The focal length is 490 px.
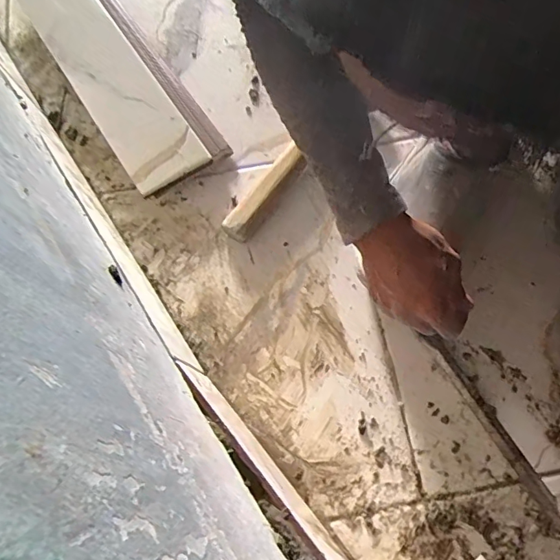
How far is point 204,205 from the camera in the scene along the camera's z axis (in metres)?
0.575

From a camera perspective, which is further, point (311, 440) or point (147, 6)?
point (147, 6)

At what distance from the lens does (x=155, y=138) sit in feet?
1.889

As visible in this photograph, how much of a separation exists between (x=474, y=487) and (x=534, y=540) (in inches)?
2.63

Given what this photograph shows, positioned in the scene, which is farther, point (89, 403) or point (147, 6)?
point (147, 6)

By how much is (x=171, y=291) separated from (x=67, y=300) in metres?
0.326

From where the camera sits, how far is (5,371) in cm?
12.9

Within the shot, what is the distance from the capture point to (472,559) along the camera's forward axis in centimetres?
41.4

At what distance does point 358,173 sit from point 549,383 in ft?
0.947

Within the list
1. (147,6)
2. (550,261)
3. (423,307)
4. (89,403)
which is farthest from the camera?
(147,6)

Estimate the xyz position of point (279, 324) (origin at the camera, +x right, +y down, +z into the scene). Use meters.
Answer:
(0.000, 0.048, 0.515)

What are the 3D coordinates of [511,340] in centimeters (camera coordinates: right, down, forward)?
(24.0, 6.3, 48.5)

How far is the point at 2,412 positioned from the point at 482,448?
17.40 inches

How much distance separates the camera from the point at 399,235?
39.4 cm

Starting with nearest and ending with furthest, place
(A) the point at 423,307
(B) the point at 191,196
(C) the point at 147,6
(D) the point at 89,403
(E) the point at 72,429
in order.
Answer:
(E) the point at 72,429 < (D) the point at 89,403 < (A) the point at 423,307 < (B) the point at 191,196 < (C) the point at 147,6

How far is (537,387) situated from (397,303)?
18.5 centimetres

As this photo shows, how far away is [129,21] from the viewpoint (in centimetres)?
66.8

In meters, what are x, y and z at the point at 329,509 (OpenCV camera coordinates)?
(0.046, 0.215, 0.446)

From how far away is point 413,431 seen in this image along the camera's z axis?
0.463m

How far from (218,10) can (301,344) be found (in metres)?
0.483

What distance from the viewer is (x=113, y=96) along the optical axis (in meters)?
0.603

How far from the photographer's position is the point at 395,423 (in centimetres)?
46.8
